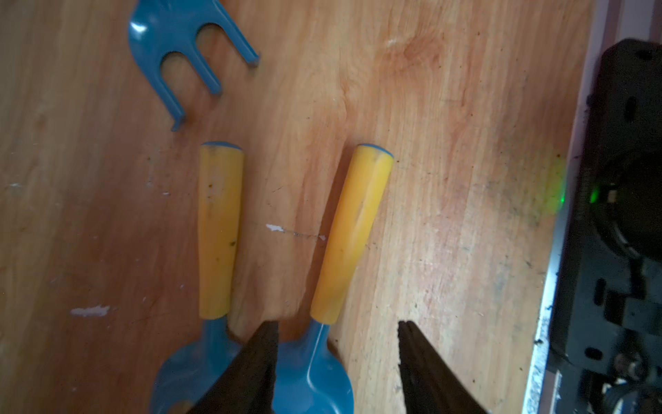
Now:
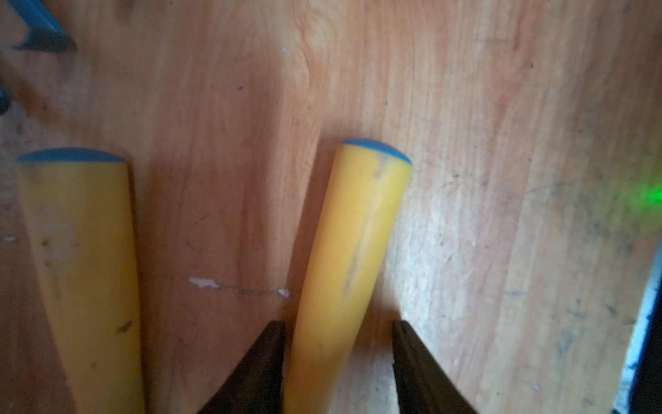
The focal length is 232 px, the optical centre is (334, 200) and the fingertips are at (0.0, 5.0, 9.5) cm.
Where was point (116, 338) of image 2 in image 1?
[229, 248]
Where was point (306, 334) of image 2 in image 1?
[332, 247]
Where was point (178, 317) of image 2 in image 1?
[256, 248]
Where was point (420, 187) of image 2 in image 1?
[407, 178]
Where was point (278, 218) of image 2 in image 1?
[322, 191]
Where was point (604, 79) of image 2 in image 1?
[514, 124]
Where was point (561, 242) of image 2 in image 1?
[493, 217]
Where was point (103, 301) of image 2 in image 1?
[228, 224]
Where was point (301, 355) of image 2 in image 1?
[328, 260]
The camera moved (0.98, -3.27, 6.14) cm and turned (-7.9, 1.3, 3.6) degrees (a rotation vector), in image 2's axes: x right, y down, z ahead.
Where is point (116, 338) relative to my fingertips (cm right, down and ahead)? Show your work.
Match in image 1: (229, 248)
Lens distortion: small
Corrected for the turn = (229, 248) rotated by (7.9, -1.3, -3.6) degrees = (227, 222)
Disparity in y = 222 - 338 = -116 px
Pixels from centre = 222 - 200 = 22 px
Depth = (focal length × move down - pixels from centre × move ahead) / disparity = (232 × (-3.27) - 22 × 6.14) / (-116) = (-758.64 - 135.08) / (-116) = -893.72 / (-116) = 7.7 cm
Right of the camera ≈ -7.3 cm
Down from the camera ≈ 4.3 cm
From the fingertips = (right, down, depth) - fingertips = (-7.3, 4.3, 7.7) - (0.0, 5.0, 9.5) = (-7.3, -0.7, -1.8) cm
Between the fingers? no
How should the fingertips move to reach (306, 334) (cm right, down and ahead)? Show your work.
Match in image 1: (332, 247)
Lens distortion: small
Corrected for the turn = (332, 247) rotated by (7.9, -1.3, -3.6) degrees = (329, 215)
Disparity in y = 215 - 334 = -119 px
Pixels from centre = 215 - 200 = 15 px
Depth = (focal length × move down - pixels from centre × move ahead) / disparity = (232 × (-3.27) - 15 × 6.14) / (-119) = (-758.64 - 92.1) / (-119) = -850.74 / (-119) = 7.1 cm
Right of the camera ≈ -0.9 cm
Down from the camera ≈ 3.9 cm
From the fingertips = (right, down, depth) - fingertips = (-0.9, 3.9, 7.1) - (0.0, 5.0, 9.5) = (-0.9, -1.1, -2.4) cm
Between the fingers? no
